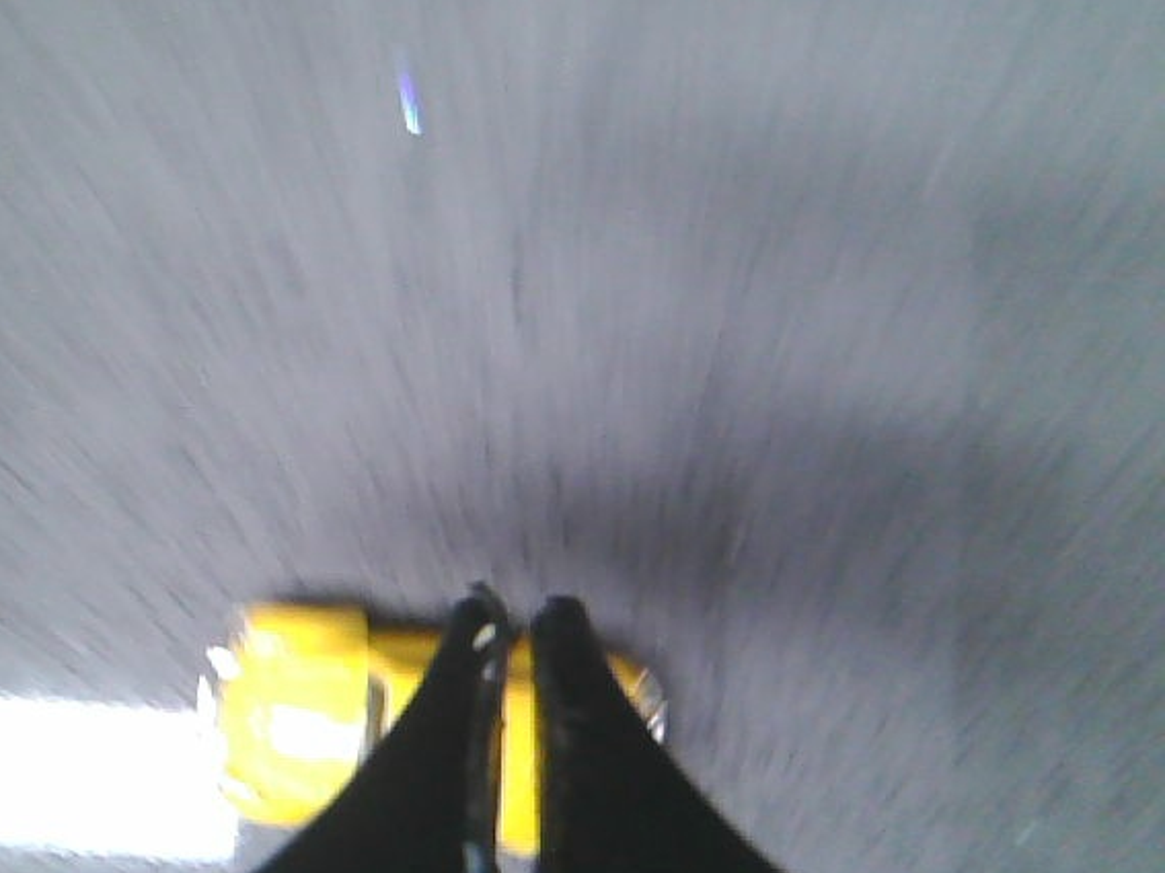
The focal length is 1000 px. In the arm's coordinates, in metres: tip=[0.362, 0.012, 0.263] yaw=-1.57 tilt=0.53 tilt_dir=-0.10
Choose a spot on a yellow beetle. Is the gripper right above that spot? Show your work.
Yellow beetle: pixel (309, 687)
Where the gripper would land: (485, 613)
Offset right in the image ≈ -0.043 m
Offset up in the image ≈ -0.014 m
Image right, in the arm's axes = (cos(yaw), sin(yaw)) = (cos(-1.57), sin(-1.57)) = (0.001, -1.000)
Image up, in the arm's axes = (-sin(yaw), cos(yaw)) = (1.000, 0.001)
Move = offset right × image right + offset up × image up = -0.043 × (0.001, -1.000) + (-0.014) × (1.000, 0.001) = (-0.014, 0.043) m
New position = tip + move = (0.362, 0.012) + (-0.014, 0.043) = (0.348, 0.055) m
Length of the move = √((-0.014)² + 0.043²) = 0.045 m
Lined up (within 0.02 m)? 0.045 ≥ 0.02, so no
